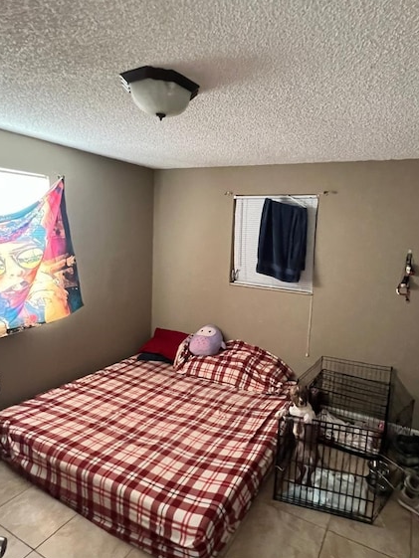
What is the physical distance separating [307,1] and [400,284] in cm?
226

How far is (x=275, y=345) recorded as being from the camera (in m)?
3.17

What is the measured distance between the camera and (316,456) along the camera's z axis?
2.14 meters

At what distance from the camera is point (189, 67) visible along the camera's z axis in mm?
1298

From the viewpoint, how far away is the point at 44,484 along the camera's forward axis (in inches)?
86.2

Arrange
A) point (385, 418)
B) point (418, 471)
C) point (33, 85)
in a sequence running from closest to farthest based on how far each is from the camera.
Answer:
point (33, 85) → point (418, 471) → point (385, 418)

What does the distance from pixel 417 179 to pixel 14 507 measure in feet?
11.8

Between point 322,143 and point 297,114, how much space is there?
61 centimetres

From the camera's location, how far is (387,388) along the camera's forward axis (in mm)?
2641

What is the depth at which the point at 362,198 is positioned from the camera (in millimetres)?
2662

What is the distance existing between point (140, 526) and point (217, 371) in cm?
150

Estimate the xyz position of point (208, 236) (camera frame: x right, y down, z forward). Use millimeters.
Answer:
(13, -460, 3475)

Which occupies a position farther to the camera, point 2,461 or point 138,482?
point 2,461

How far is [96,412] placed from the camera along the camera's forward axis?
2.54 m

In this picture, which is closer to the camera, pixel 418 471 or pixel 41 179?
pixel 418 471

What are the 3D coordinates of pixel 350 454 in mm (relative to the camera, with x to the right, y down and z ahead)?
(1055, 1294, 2292)

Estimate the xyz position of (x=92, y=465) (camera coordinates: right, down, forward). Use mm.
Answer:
(-660, 1078, 1951)

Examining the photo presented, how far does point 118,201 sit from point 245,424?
2433mm

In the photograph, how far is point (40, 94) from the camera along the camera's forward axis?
176 centimetres

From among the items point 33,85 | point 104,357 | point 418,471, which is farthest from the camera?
point 104,357

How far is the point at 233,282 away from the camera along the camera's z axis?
3.36 meters

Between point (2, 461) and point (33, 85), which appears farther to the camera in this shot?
point (2, 461)

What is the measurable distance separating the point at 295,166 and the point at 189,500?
8.78 feet
